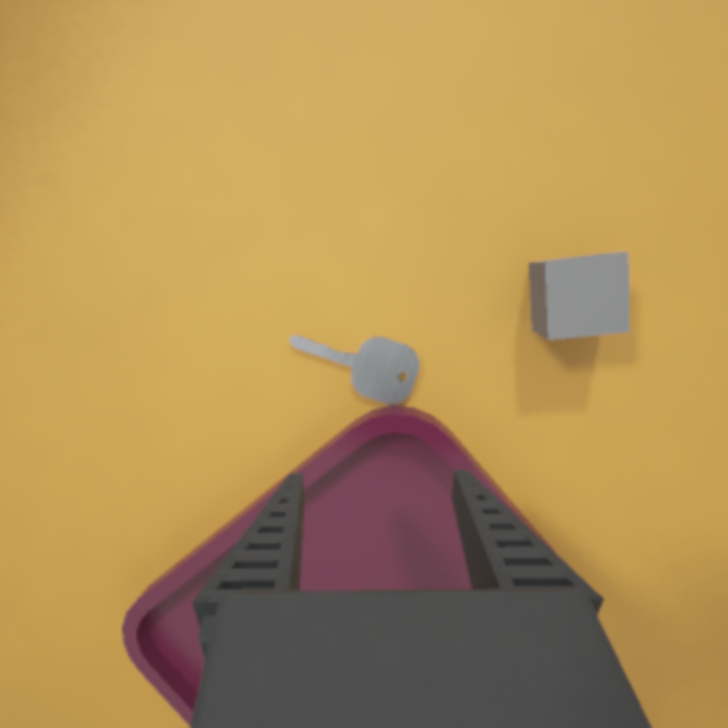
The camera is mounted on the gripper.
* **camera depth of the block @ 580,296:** 17.2 cm
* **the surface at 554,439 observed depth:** 20.8 cm
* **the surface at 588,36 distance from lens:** 18.0 cm
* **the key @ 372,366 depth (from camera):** 20.6 cm
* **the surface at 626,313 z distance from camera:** 17.2 cm
